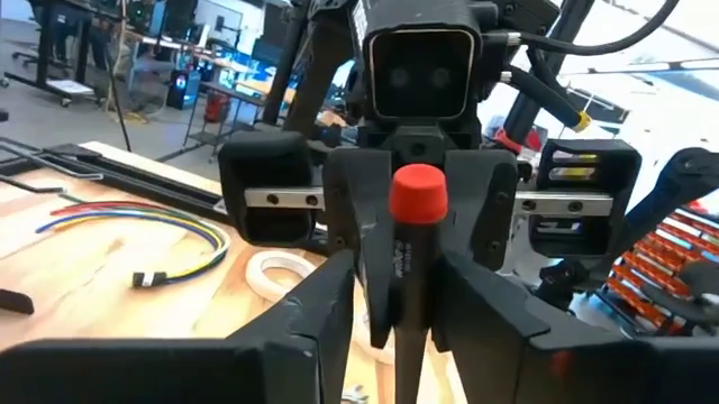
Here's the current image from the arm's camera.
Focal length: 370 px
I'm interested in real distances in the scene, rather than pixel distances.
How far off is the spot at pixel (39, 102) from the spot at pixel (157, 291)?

about 4086 mm

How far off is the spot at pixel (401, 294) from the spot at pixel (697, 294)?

about 3428 mm

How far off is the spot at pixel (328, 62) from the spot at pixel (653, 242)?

about 3850 mm

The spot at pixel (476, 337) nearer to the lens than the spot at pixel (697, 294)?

yes

